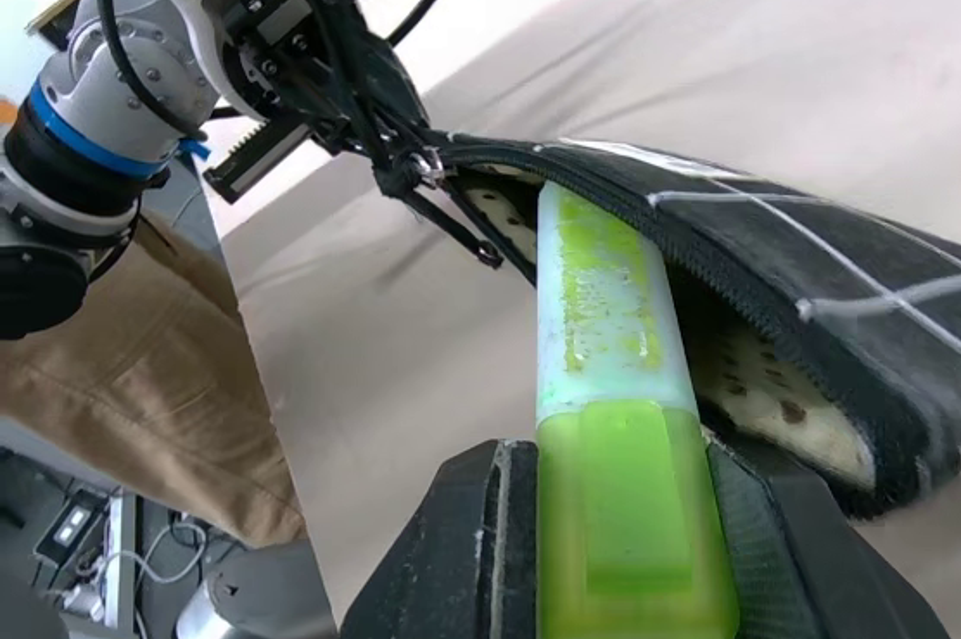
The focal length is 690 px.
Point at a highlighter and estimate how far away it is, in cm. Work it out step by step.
Location: (616, 406)
Edges: (538, 427), (700, 424)
Span in pixels = √((700 − 538)² + (427 − 424)²) = 162 px
Physical span ≈ 2.2 cm
Distance = focal length × physical span ÷ span in pixels = 690 × 2.2 ÷ 162 = 9.4 cm
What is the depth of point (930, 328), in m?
0.116
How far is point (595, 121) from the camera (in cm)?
32.5
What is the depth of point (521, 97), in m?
0.368
